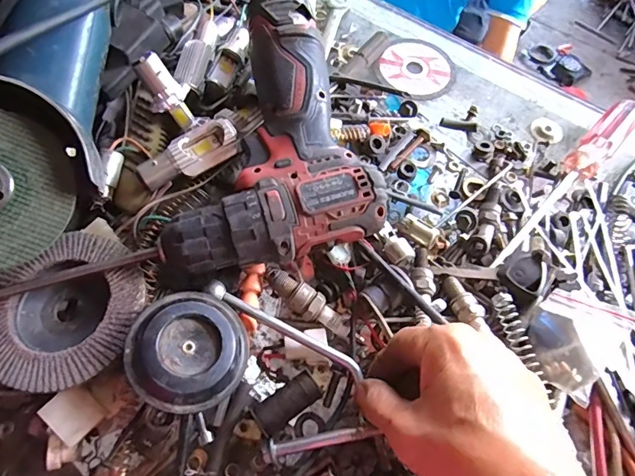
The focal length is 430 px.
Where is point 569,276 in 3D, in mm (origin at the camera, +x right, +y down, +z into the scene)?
(174, 26, 310)

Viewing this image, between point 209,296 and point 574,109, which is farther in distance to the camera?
point 574,109

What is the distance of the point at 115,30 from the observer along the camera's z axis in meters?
0.31

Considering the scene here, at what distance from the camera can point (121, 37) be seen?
317mm

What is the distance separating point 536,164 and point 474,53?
0.14 meters

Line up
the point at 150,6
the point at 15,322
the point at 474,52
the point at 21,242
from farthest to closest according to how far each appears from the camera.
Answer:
the point at 474,52
the point at 150,6
the point at 15,322
the point at 21,242

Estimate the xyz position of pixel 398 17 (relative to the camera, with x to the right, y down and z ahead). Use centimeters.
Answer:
(8.3, -22.8, 44.5)

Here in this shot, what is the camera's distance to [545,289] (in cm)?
29.7

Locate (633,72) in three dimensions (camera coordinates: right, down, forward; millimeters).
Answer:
(1389, -733, 1953)

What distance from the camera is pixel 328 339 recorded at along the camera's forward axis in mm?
298

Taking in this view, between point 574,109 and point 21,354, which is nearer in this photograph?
point 21,354

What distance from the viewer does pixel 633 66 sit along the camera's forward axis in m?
1.97

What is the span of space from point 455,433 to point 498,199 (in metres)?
0.21

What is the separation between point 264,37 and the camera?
306 millimetres

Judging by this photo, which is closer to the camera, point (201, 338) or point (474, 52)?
point (201, 338)

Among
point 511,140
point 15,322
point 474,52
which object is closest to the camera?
point 15,322

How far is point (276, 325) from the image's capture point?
0.29 m

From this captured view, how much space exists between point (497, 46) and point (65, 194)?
1362mm

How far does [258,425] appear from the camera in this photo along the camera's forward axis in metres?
0.26

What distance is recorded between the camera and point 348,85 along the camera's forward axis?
38.7cm

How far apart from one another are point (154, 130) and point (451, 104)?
262 mm

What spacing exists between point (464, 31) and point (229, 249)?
141.5cm

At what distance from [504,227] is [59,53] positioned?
1.103 feet
